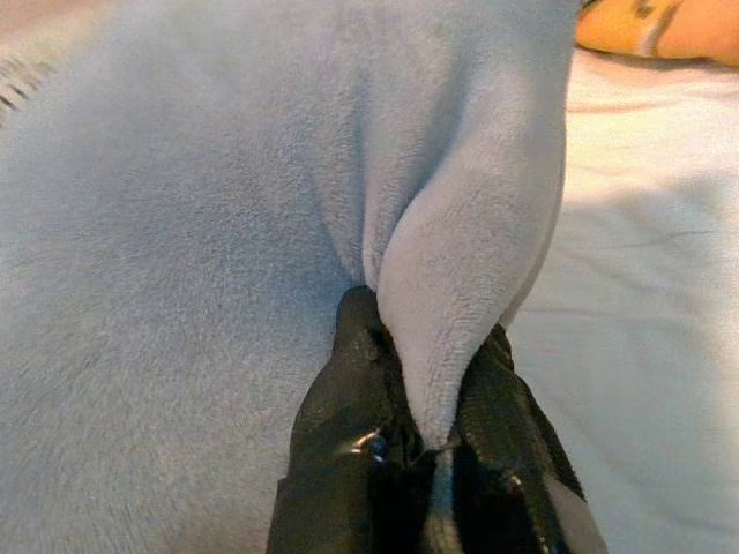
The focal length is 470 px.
- less depth (the surface at (695, 124) vs the surface at (573, 304)): the surface at (573, 304)
- the surface at (440, 356) depth from viewpoint: 6.5 cm
- depth to the surface at (183, 206): 10.4 cm
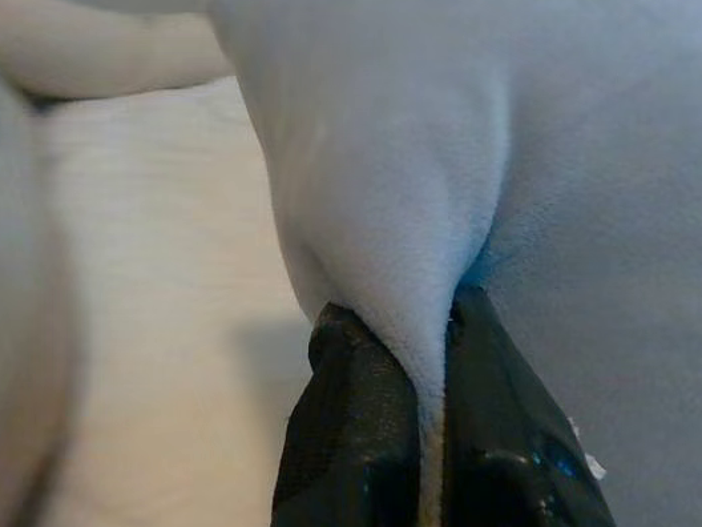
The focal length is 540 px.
- less depth (the surface at (318, 369) vs the surface at (122, 470)): the surface at (318, 369)
- the surface at (245, 333) depth from viewpoint: 44.6 cm
- depth to the surface at (370, 121): 10.2 cm
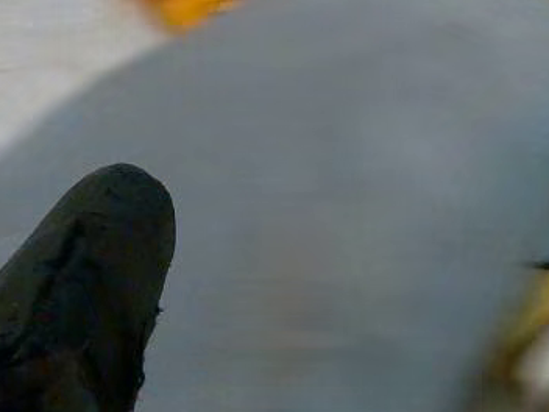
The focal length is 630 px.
- less depth (the surface at (177, 114) vs the surface at (434, 197)): the surface at (434, 197)
- the surface at (77, 231) depth from viewpoint: 7.8 cm
- depth to the surface at (317, 200): 20.3 cm
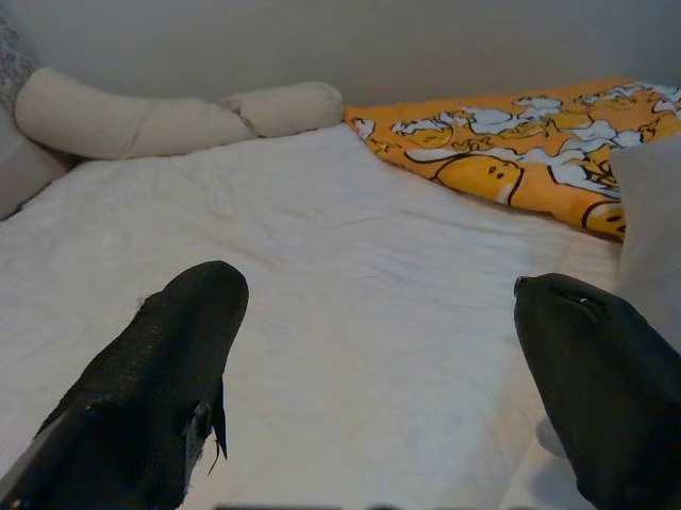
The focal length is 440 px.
- less depth (the surface at (653, 362) vs the surface at (420, 379)): the surface at (653, 362)
- the surface at (380, 201) depth from viewpoint: 70.9 cm
- depth to the surface at (216, 154): 98.3 cm
